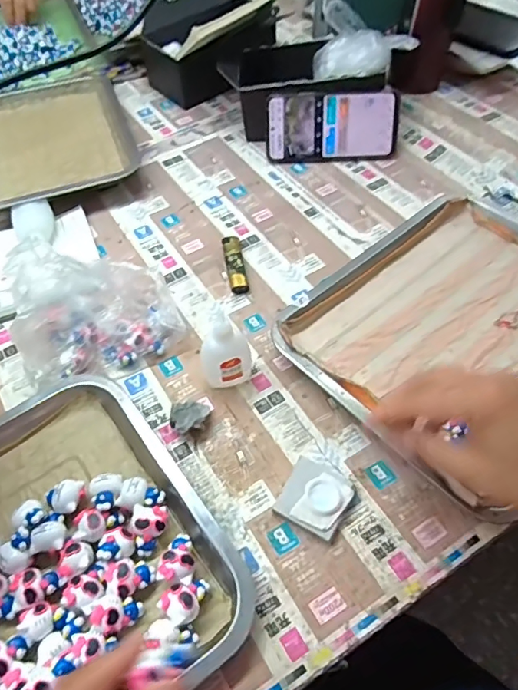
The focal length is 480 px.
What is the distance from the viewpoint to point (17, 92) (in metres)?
0.74

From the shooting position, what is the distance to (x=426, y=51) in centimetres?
63.2

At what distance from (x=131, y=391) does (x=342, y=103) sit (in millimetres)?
435

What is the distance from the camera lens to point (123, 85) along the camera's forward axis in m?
0.76

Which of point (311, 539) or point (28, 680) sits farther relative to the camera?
point (311, 539)

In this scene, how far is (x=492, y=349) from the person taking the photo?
46.1 centimetres

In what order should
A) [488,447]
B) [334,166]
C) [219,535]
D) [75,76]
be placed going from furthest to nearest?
[75,76] → [334,166] → [219,535] → [488,447]

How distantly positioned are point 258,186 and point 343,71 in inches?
6.42

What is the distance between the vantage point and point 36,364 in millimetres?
417

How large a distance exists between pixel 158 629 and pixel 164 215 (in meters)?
0.45

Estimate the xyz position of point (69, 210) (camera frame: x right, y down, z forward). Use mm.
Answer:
(-226, -159, 574)

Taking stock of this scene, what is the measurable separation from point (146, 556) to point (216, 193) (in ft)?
1.41

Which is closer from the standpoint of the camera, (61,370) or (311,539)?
(311,539)

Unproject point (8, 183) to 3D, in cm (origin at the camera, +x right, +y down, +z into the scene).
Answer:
(-31.3, -20.1, 60.1)

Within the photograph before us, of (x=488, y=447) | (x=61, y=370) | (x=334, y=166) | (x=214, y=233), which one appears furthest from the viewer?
(x=334, y=166)

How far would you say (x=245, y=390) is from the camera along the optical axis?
438mm

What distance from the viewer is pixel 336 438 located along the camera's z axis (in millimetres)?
411

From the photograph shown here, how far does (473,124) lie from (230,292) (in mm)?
383

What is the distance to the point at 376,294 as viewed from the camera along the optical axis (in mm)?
502

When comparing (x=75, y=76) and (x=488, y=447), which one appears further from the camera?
(x=75, y=76)

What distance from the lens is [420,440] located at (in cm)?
30.8

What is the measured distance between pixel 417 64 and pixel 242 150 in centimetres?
24.8

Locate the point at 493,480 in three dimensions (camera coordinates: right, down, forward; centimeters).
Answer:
(13.5, 7.9, 27.9)
